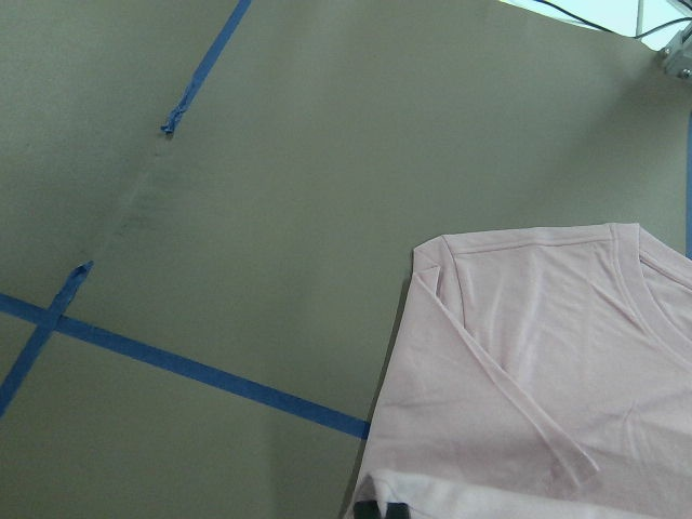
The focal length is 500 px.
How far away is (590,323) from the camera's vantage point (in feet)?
1.103

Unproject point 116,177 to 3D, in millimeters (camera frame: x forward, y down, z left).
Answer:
(340, -57, 156)

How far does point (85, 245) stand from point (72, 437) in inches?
4.57

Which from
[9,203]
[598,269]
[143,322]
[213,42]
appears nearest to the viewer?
[143,322]

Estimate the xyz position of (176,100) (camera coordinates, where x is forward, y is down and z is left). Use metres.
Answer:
(0.373, -0.120, 0.126)

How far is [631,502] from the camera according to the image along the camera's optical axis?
291 mm

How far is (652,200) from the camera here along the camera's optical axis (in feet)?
1.268

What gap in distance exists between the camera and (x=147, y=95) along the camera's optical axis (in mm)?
371

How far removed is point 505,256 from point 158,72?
0.290 metres

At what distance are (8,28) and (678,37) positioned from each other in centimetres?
55.0

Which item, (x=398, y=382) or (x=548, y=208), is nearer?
(x=398, y=382)

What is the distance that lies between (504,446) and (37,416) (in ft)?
0.866

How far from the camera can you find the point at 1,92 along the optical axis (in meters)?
0.357

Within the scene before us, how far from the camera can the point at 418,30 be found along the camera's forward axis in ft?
1.417

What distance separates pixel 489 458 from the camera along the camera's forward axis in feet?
0.958

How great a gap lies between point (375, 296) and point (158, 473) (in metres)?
0.161

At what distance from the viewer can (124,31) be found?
0.393 m

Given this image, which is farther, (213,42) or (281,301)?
(213,42)

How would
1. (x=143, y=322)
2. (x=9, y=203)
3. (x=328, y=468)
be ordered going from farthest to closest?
(x=9, y=203) > (x=143, y=322) > (x=328, y=468)

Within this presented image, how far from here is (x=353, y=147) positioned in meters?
0.374

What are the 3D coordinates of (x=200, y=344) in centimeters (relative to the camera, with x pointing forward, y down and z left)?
(30.1, 4.9, 8.7)

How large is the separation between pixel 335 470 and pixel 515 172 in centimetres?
25.0

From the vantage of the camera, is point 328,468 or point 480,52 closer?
point 328,468
